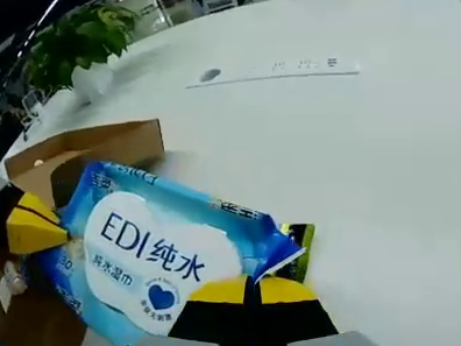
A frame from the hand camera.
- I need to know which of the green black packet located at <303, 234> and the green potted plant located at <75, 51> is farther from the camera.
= green potted plant
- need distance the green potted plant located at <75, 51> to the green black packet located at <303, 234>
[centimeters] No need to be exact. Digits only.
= 69
